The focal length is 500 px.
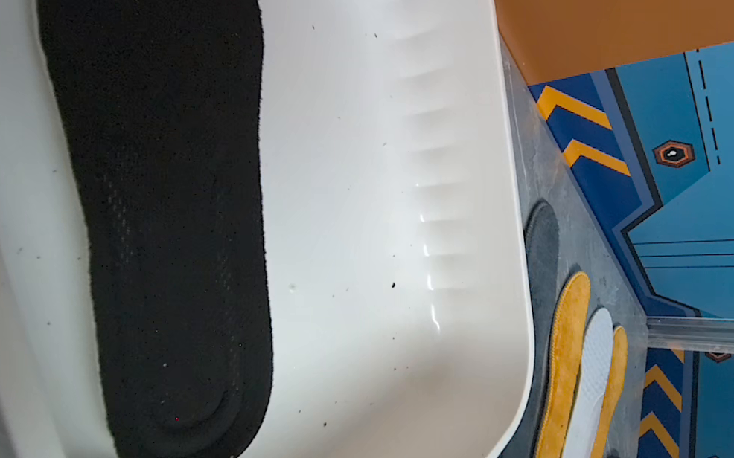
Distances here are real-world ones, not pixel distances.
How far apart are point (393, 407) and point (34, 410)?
20.7 centimetres

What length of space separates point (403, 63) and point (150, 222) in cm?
17.8

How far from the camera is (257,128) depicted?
0.804ft

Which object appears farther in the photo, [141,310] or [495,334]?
[495,334]

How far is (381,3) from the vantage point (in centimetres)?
31.7

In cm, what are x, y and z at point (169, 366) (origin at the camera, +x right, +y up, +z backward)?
(-7.2, -5.0, -21.5)

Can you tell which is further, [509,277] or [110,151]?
[509,277]

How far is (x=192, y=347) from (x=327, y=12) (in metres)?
0.178

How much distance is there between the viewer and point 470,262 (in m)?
0.322

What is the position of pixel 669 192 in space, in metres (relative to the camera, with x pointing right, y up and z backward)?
(0.377, 0.045, -0.558)

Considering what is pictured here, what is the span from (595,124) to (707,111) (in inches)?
4.55

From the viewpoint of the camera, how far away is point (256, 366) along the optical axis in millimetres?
238

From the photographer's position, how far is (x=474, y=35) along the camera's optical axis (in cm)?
29.4

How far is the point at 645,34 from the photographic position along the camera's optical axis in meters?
0.407

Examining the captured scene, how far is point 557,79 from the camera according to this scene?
0.492 meters

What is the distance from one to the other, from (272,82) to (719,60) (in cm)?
38.9

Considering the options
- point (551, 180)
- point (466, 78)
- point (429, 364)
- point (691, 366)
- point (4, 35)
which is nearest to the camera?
point (4, 35)

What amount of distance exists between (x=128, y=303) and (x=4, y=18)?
0.309 feet

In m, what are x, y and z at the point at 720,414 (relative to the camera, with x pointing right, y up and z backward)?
(0.589, -0.292, -0.716)

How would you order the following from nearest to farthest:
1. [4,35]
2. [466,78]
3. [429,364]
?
[4,35], [466,78], [429,364]

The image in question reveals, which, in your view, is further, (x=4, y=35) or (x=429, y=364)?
(x=429, y=364)

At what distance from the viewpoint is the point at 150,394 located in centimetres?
20.9

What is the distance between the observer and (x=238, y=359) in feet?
0.763
